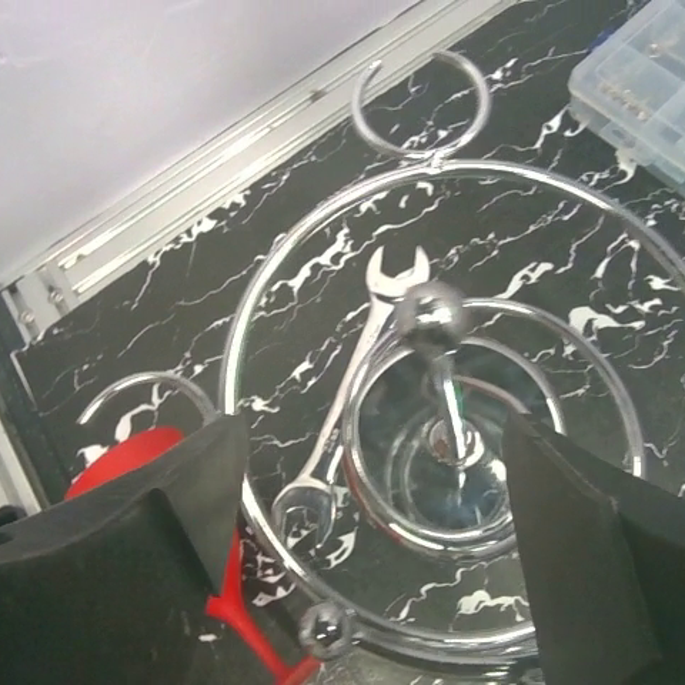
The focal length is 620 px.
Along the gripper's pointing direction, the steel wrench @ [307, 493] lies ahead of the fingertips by 11cm.
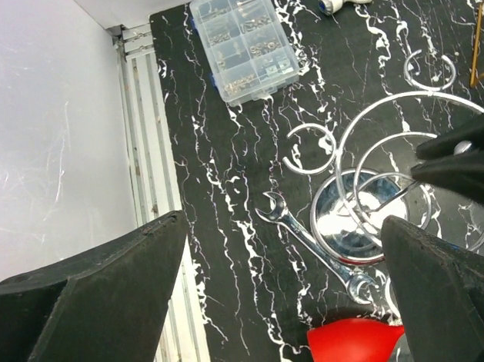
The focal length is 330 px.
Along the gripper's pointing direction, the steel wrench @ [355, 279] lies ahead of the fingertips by 12cm.
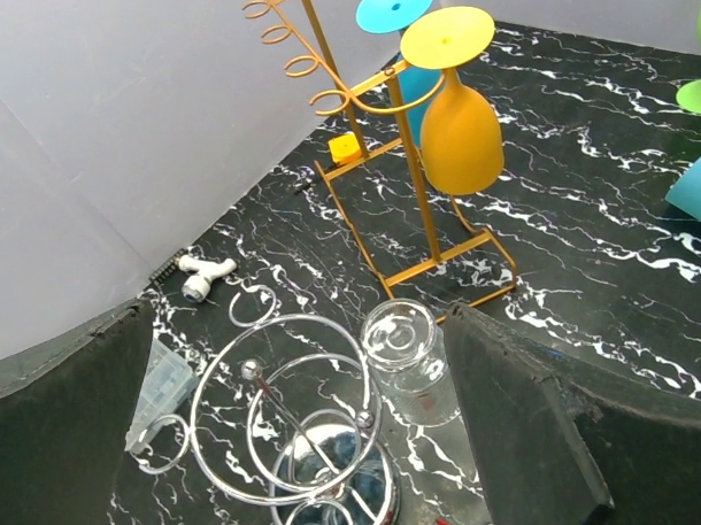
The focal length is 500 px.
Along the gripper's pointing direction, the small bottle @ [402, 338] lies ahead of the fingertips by 10cm.
